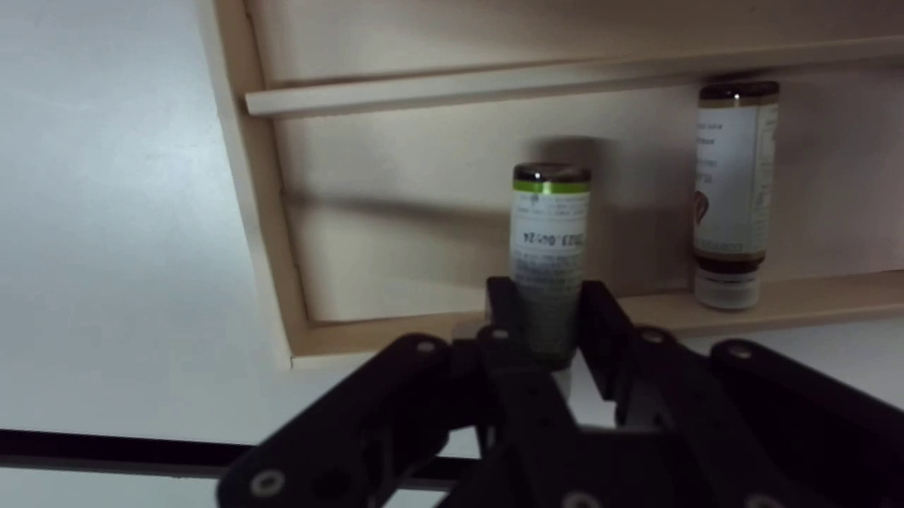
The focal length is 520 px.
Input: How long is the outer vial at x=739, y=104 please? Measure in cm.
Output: It's about 7.7cm long.
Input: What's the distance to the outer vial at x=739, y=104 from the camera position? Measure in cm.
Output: That's 16.6cm.
